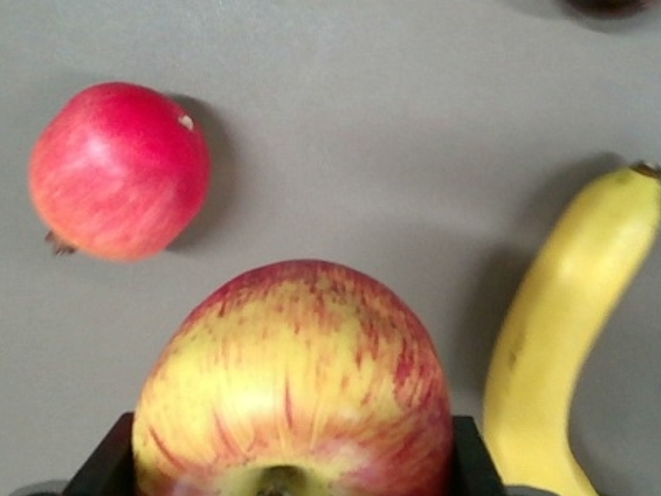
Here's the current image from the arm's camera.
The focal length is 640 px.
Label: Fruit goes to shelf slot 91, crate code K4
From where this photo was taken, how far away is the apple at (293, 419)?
122 millimeters
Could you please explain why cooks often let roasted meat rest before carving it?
Resting helps the meat hold on to its juices when it is cut.
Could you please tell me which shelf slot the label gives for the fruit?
Shelf slot 91
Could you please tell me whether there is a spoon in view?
No, there isn't.
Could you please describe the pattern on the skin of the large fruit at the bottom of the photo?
It has red streaks and speckles over a yellow background.
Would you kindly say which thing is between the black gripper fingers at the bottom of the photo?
An apple is between the black gripper fingers.
